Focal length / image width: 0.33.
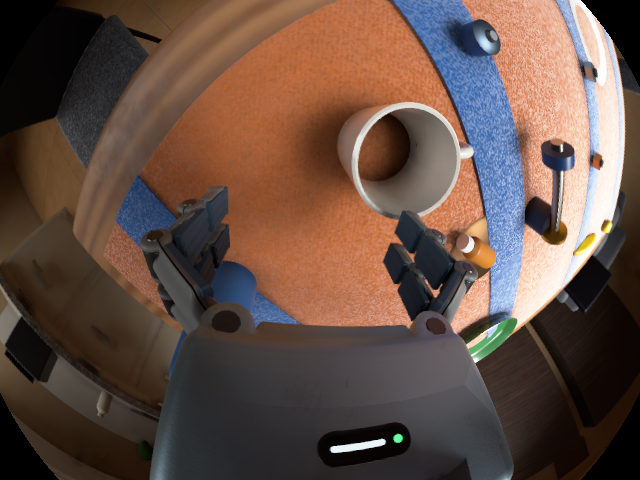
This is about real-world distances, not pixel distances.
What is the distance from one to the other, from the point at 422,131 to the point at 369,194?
0.082 meters

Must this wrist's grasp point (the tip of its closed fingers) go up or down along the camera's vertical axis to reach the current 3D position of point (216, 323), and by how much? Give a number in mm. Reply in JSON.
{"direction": "down", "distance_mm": 30}

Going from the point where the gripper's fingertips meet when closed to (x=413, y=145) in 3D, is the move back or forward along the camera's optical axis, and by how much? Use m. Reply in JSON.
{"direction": "forward", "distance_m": 0.049}

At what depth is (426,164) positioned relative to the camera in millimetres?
179

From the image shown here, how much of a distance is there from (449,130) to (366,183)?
0.341ft

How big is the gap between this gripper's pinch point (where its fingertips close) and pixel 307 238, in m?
0.113

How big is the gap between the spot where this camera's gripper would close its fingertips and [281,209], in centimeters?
10.1

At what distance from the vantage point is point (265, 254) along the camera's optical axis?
10.62 inches

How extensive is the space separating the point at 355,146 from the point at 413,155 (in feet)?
0.364

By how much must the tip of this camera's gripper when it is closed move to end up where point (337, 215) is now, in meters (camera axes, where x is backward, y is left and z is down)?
(-0.098, -0.025, -0.020)

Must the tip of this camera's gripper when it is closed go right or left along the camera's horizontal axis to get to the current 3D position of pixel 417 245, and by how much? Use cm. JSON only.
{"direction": "right", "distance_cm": 6.8}

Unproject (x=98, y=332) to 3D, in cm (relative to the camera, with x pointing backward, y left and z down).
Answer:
(-78.1, 150.1, 62.7)

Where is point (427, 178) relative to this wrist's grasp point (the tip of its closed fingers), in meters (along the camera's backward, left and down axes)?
(-0.027, -0.104, -0.048)

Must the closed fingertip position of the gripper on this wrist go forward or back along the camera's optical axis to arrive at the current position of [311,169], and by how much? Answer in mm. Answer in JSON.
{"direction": "forward", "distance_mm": 67}

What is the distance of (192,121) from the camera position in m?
0.173

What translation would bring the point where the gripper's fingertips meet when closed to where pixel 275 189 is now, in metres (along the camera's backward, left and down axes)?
(-0.076, 0.044, -0.046)

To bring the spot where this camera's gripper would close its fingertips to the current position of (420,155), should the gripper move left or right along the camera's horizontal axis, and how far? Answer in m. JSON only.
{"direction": "right", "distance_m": 0.106}

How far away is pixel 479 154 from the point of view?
0.203 metres

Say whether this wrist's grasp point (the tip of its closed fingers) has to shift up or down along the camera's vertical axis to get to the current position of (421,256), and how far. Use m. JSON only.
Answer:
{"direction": "down", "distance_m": 0.019}

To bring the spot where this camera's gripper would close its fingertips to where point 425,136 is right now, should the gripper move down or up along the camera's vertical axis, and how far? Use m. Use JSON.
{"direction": "up", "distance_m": 0.087}
